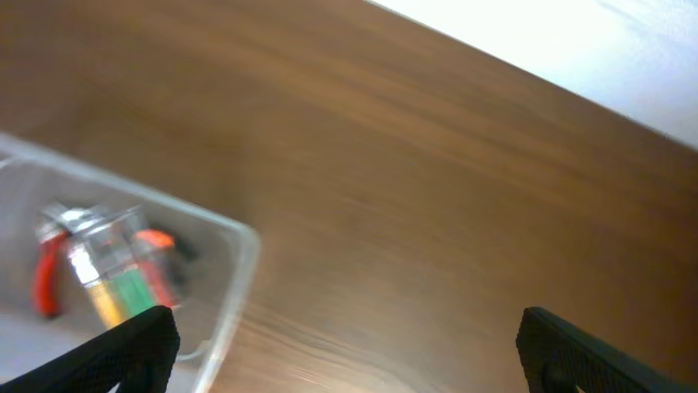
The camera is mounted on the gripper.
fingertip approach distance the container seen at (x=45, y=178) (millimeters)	271
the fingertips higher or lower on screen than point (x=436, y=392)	higher
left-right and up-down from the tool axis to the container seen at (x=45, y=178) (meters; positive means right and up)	-0.320, -0.067
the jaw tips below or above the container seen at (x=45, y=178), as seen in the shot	below
